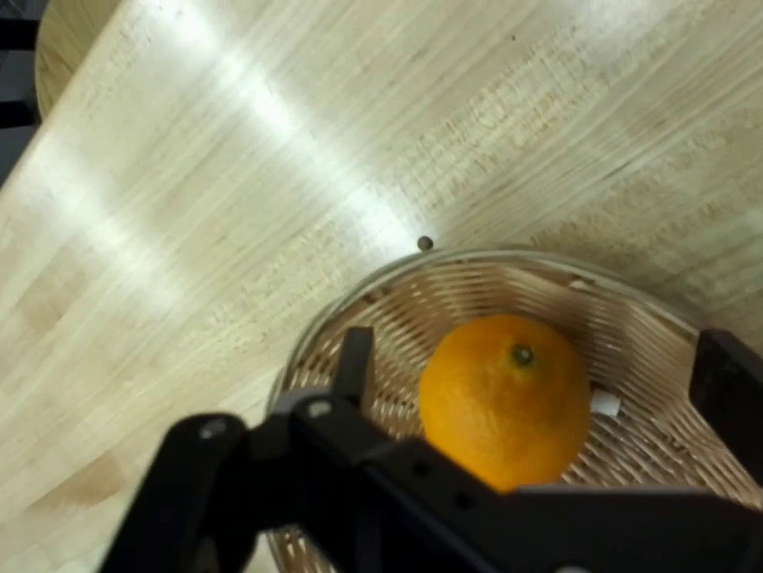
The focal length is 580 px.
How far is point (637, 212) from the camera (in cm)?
19.5
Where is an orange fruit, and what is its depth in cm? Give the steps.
Pixel: (502, 379)
Edges: (437, 348), (579, 448)
Size in the image = √((579 − 437)² + (448 − 348)²) = 174 px
Actual size ≈ 5.7 cm
Distance = focal length × actual size ÷ size in the image = 580 × 5.7 ÷ 174 = 19.0 cm
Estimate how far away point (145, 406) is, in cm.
34.2
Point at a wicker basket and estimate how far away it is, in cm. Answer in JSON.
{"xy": [651, 446], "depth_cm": 21.5}
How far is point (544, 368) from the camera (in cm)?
18.5
